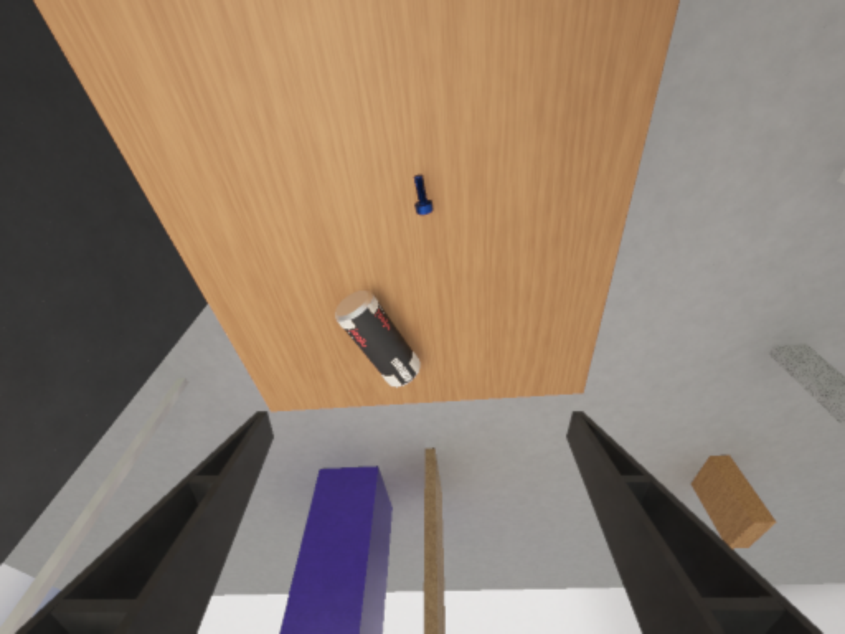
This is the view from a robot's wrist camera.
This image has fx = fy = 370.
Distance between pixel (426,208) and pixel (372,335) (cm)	16.0 centimetres
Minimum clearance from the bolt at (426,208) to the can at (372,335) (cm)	11.1 centimetres
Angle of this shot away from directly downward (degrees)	38 deg
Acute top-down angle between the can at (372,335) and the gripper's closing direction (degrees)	63 deg
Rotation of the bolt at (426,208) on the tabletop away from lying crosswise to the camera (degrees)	80 deg
